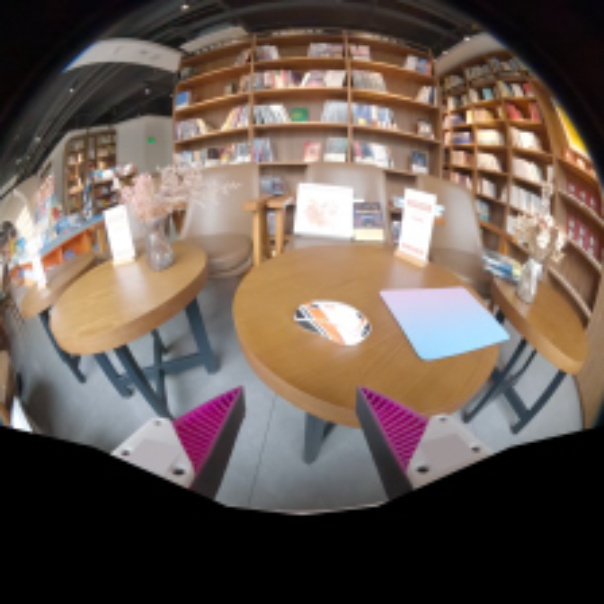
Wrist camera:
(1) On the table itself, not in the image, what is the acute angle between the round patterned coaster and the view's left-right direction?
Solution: 31°
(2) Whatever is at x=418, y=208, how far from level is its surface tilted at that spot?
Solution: 90°
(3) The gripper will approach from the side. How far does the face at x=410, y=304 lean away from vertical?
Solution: 88°
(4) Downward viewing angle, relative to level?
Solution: 33°
